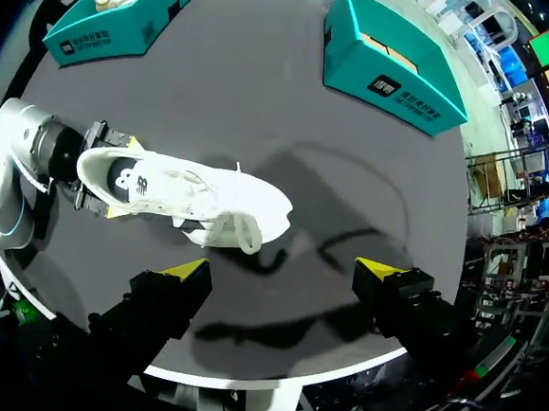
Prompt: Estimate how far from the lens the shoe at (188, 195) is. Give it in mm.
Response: I'd say 201 mm.

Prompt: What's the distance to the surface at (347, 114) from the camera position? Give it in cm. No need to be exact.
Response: Depth: 36 cm.

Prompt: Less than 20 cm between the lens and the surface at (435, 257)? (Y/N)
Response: N.

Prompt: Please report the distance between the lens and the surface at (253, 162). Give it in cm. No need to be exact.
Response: 31 cm.

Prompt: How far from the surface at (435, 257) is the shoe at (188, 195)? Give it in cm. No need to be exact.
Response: Around 58 cm.

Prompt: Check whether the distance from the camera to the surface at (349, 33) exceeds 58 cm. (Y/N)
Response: N.

